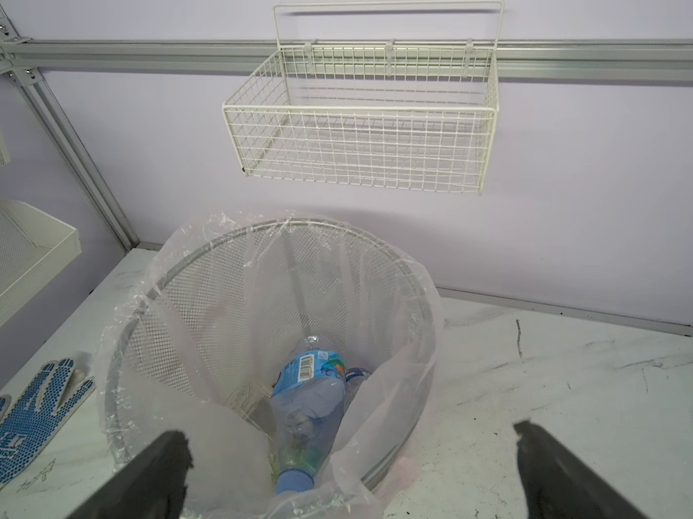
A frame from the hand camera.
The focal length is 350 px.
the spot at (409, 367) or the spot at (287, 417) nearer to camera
the spot at (409, 367)

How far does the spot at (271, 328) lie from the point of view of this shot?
about 46.3 cm

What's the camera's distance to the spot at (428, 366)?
about 24.9 cm

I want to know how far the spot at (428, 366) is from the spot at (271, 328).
about 26.6 cm

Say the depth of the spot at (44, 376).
about 59.3 cm

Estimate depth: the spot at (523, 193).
about 50.8 cm

